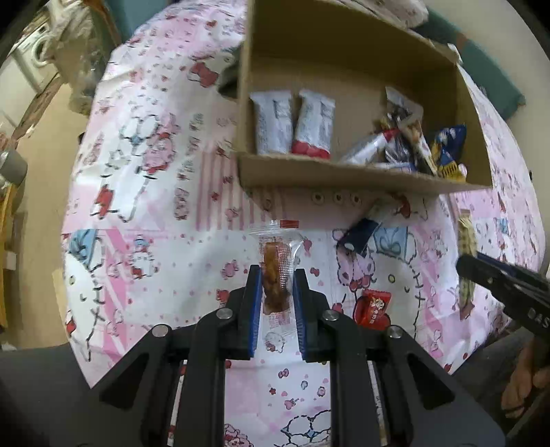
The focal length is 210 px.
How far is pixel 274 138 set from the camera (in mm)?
191

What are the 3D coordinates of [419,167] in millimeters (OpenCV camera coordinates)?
(168, -62, 203)

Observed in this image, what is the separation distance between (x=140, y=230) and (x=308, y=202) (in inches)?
6.35

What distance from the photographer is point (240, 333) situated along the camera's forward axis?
0.070 meters

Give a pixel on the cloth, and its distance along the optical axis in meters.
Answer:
[165, 213], 0.173 meters

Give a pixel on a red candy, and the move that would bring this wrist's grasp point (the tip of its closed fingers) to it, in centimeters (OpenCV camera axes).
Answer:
[372,305], offset (8.8, 4.3, 3.7)

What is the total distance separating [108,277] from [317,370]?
0.680 ft

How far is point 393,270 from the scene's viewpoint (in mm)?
194

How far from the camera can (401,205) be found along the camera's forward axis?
8.39 inches

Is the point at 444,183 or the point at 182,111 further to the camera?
the point at 182,111

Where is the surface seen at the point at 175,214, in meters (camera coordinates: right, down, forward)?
(-0.090, -0.005, 0.175)

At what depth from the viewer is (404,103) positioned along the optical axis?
225 mm

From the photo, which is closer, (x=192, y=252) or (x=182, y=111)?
(x=192, y=252)

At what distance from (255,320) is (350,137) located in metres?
0.214

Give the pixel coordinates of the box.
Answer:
(343,179)

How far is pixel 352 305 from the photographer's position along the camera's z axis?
0.577ft

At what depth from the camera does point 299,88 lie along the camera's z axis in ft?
0.697

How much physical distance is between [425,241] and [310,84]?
235 mm

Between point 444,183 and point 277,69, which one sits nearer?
point 444,183

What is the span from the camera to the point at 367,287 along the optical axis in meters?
0.186
